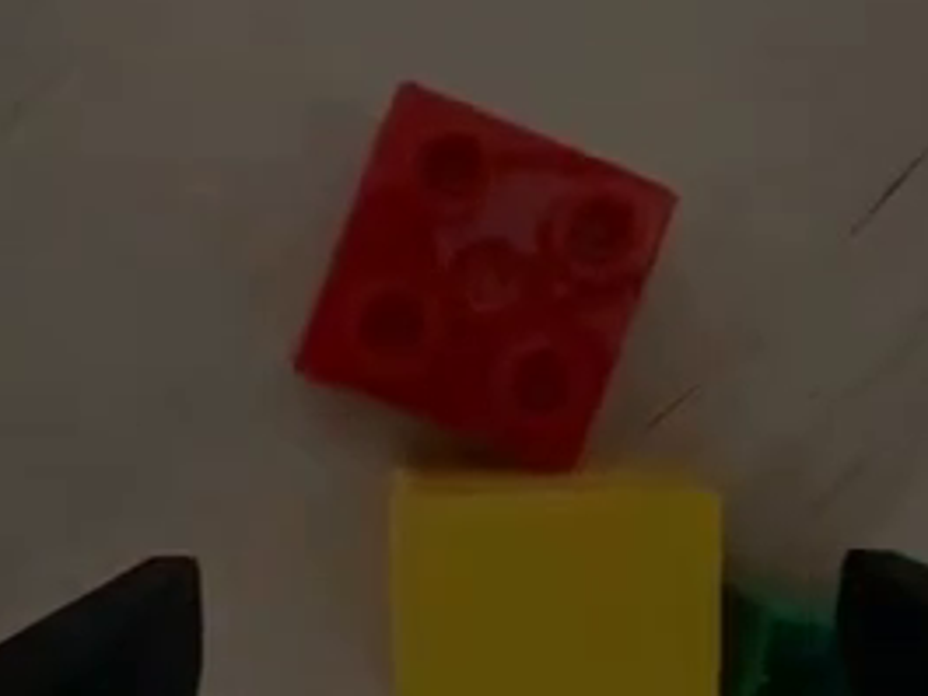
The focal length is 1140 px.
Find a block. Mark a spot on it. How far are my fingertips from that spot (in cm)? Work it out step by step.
Where the fingertips would meet: at (529, 602), depth: about 11.0 cm
Block: at (506, 232), depth: about 11.3 cm
Forward = object depth - fingertip depth = 11.3 - 11.0 = 0.3 cm
Right of the fingertips: about -0.2 cm
Down from the fingertips: about -3.6 cm
Distance = sqrt(forward^2 + right^2 + down^2) = sqrt(0.3^2 + (-0.2)^2 + (-3.6)^2) = 3.6 cm
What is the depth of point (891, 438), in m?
0.142
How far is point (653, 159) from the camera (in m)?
0.135
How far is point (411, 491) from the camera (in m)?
0.113
